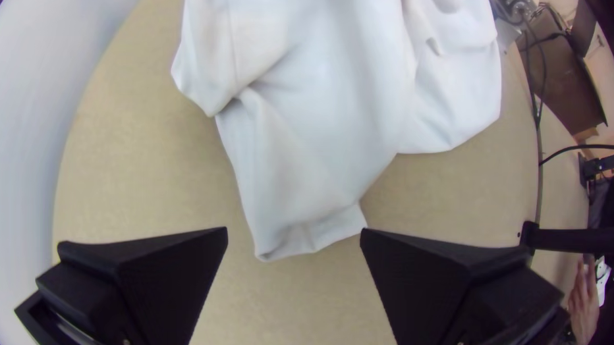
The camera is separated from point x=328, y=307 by 18.9 centimeters.
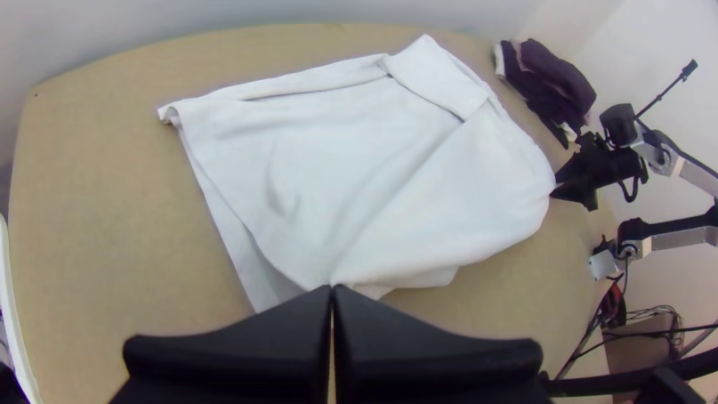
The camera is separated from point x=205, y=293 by 26.4 centimeters.
